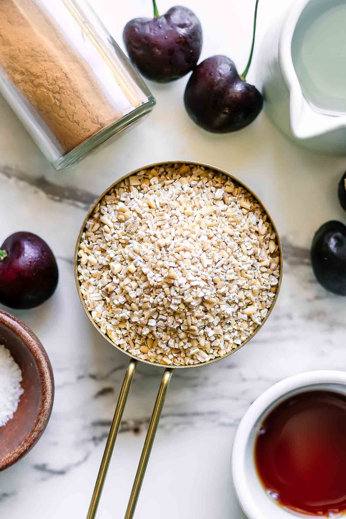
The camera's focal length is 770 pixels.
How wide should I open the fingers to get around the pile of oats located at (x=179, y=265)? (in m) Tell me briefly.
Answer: 0.075 metres
